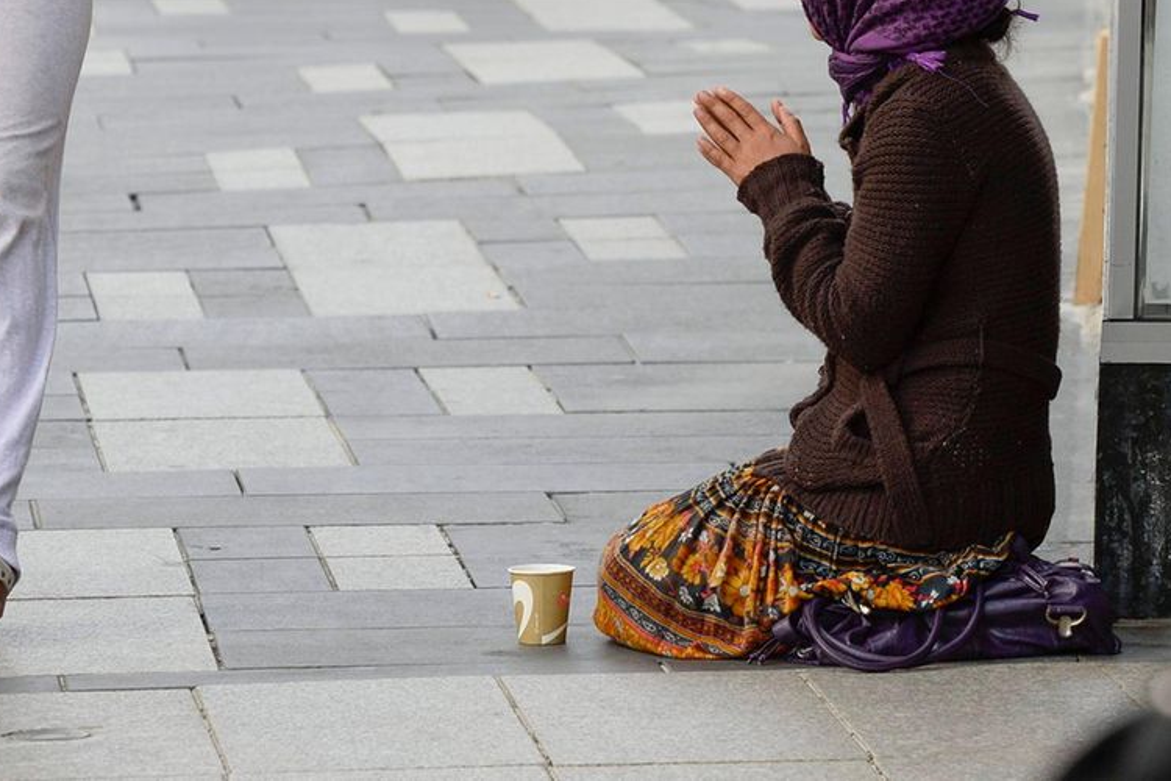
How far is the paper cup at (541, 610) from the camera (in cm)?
853.9
